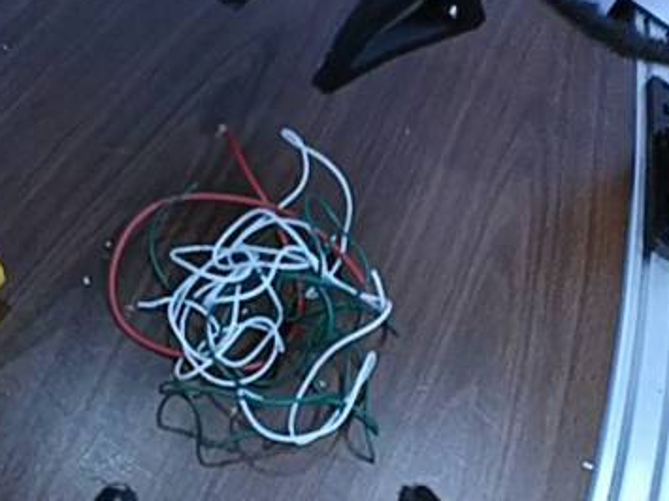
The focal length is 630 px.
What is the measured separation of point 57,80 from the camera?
12.80 inches

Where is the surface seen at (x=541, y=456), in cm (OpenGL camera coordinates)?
(10.7, -10.6, -30.5)

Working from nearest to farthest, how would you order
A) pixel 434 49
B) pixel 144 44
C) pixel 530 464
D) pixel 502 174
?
pixel 530 464 < pixel 144 44 < pixel 502 174 < pixel 434 49

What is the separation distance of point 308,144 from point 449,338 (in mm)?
133

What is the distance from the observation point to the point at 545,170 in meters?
0.41

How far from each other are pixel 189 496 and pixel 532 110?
34.2cm

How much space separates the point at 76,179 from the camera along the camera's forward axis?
0.30m

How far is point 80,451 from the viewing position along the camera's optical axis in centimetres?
24.1

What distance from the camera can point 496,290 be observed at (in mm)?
347

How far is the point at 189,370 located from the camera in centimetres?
27.3

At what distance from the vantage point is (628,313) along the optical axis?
369mm

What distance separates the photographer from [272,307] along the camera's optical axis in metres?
0.30

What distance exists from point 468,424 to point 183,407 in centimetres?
13.7

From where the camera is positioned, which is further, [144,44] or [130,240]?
[144,44]

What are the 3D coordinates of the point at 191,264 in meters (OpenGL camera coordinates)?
(-0.068, -0.007, -0.296)

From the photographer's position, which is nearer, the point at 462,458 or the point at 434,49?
the point at 462,458

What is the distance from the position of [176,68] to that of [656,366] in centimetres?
34.4

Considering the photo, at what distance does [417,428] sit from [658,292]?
0.20m

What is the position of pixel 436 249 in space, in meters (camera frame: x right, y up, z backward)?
(0.056, 0.000, -0.348)

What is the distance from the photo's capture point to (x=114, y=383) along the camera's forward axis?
0.852 ft

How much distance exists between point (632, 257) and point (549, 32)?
216 mm

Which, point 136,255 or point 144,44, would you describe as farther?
point 144,44

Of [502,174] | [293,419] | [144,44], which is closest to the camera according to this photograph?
[293,419]
